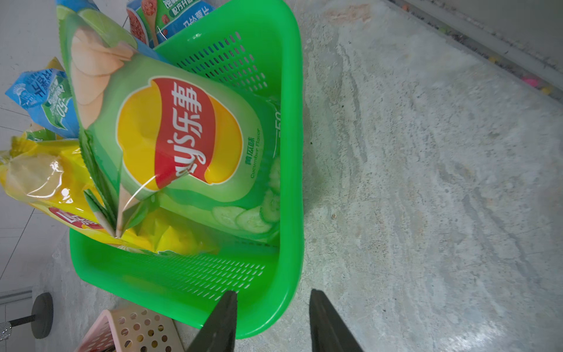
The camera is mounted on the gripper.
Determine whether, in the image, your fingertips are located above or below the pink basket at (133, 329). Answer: above
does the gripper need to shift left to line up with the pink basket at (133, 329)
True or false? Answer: true
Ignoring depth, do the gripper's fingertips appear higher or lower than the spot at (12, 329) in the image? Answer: higher
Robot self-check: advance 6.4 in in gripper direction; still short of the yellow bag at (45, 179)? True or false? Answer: false
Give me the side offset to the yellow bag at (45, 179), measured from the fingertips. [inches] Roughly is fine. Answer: 7 in left
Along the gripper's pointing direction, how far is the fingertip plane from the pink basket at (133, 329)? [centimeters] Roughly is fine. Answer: approx. 9 cm
